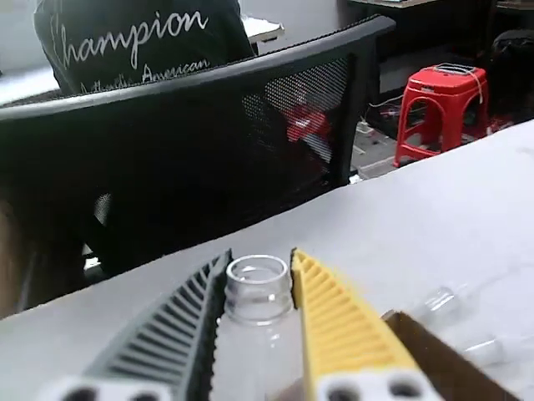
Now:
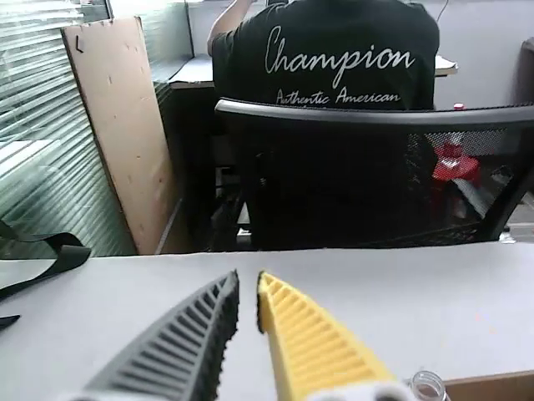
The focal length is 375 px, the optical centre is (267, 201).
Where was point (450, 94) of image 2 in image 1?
hidden
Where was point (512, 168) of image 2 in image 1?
[336, 110]
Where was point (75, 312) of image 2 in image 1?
out of view
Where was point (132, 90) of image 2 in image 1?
out of view
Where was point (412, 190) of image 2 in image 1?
[253, 160]
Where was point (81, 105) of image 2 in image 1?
out of view
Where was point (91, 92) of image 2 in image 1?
out of view
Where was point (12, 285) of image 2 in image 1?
out of view
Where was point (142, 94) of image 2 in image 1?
out of view
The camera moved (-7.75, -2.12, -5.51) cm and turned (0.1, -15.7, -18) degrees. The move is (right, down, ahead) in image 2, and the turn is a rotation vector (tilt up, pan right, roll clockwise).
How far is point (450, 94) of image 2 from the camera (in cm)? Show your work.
Match in image 1: hidden, so can't triangulate
Estimated depth ≈ 193.8 cm
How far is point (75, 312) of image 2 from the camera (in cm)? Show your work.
Match in image 1: out of view, so can't triangulate
Estimated depth ≈ 43.7 cm
